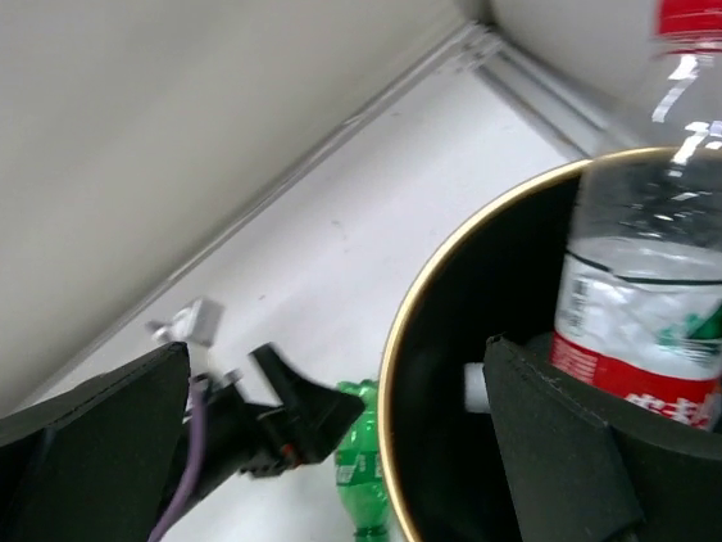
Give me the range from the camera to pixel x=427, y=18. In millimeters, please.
Depth: 712 millimeters.
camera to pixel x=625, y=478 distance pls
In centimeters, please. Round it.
It's roughly 7 centimeters from the lens.
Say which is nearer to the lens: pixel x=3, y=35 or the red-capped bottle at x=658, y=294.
The nearer one is the red-capped bottle at x=658, y=294.
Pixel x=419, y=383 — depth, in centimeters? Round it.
Pixel x=419, y=383 sits about 27 centimeters away.
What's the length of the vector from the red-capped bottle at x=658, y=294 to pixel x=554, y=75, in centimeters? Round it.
Roughly 53 centimeters in a straight line.
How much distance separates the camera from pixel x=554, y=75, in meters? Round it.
The camera is 0.62 meters from pixel x=554, y=75.
